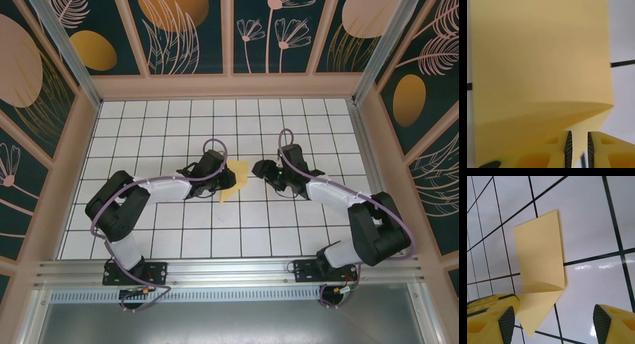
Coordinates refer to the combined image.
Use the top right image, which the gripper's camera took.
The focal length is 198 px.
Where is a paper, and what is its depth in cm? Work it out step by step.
Pixel: (538, 47)
Edge pixels: (471, 68), (609, 64)
Apparent size = √((609 - 471)² + (68 - 64)²) = 138 px
True size ≈ 9.8 cm
Depth = focal length · true size / apparent size = 198 · 9.8 / 138 = 14.1 cm
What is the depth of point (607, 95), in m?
0.16
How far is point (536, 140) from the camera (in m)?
0.12
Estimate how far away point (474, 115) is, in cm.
10.7
